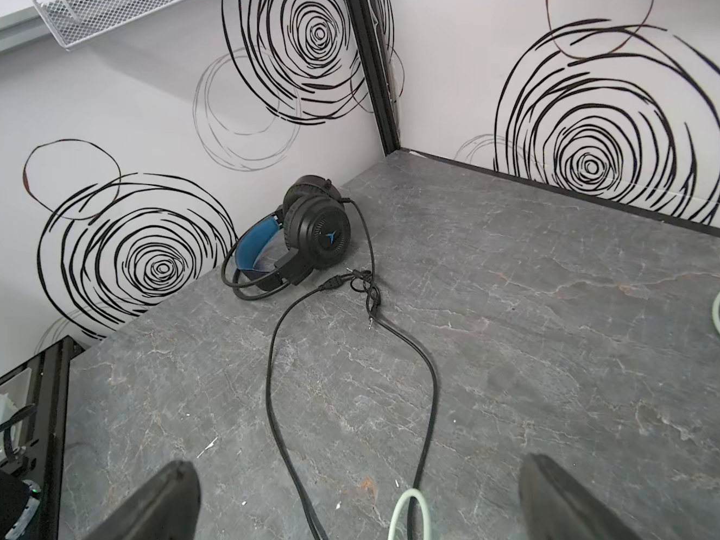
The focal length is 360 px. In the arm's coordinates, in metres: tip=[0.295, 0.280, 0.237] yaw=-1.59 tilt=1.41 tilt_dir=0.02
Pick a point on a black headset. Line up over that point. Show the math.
Black headset: at (310, 231)
Going straight down, the gripper lands: below the picture
Gap right in the picture: about -0.098 m
Gap up in the picture: about 0.382 m
Picture right, in the arm's axes = (cos(yaw), sin(yaw)) = (cos(-1.59), sin(-1.59)) = (-0.019, -1.000)
Picture up, in the arm's axes = (-sin(yaw), cos(yaw)) = (1.000, -0.019)
Move = gap right * picture right + gap up * picture up = -0.098 * (-0.019, -1.000) + 0.382 * (1.000, -0.019) = (0.384, 0.091) m
Target = tip + move = (0.295, 0.280) + (0.384, 0.091) = (0.679, 0.371) m
Length of the move = sqrt(0.384^2 + 0.091^2) = 0.395 m
Already lined up (within 0.02 m)? 0.395 >= 0.02, so no
